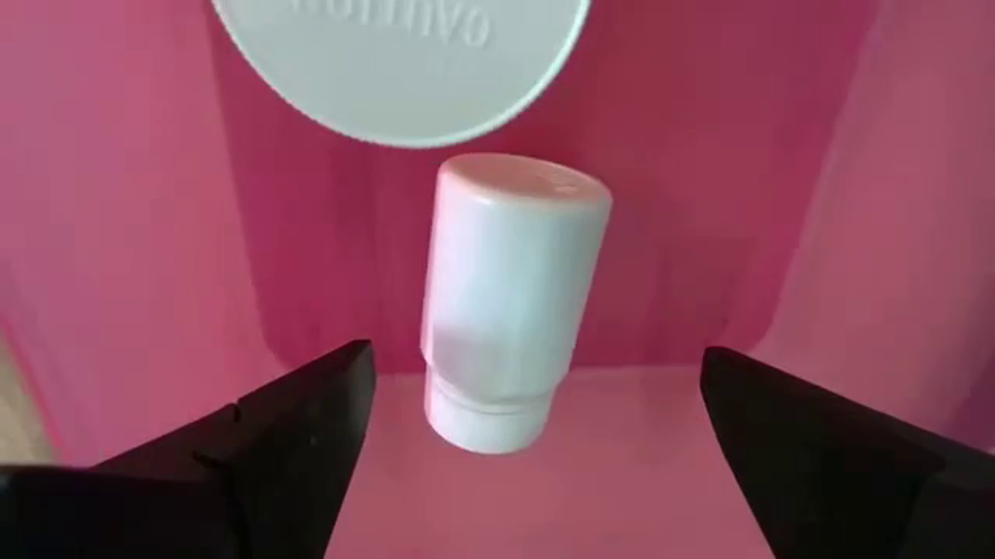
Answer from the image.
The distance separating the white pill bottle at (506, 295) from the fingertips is 0.7 inches.
